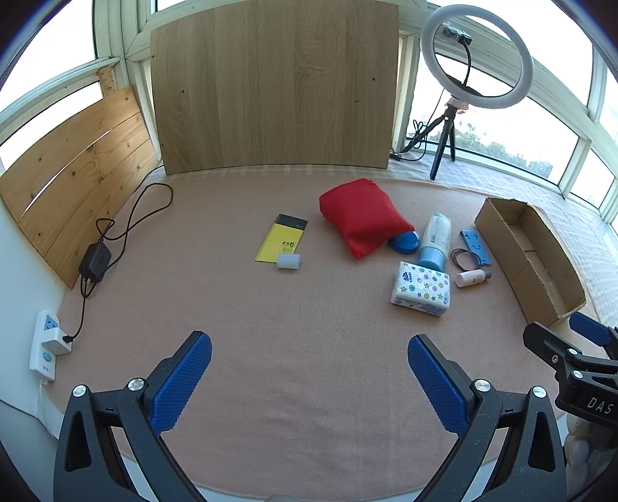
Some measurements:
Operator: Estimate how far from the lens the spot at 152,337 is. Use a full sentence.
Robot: Measured from the camera, the spot at 152,337 is 25.0 cm away.
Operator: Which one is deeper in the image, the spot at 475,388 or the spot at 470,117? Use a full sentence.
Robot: Of the spot at 470,117 and the spot at 475,388, the more remote from the camera is the spot at 470,117.
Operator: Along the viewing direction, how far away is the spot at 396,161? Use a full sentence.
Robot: The depth of the spot at 396,161 is 53.1 cm.
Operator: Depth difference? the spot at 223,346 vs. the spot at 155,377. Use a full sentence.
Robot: The difference in camera distance, the spot at 223,346 minus the spot at 155,377, is 18.4 cm.
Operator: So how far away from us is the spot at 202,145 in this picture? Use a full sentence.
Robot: Looking through the camera, the spot at 202,145 is about 46.3 cm away.
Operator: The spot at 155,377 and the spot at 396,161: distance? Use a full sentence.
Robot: Taking depth into account, the spot at 155,377 and the spot at 396,161 are 61.7 cm apart.
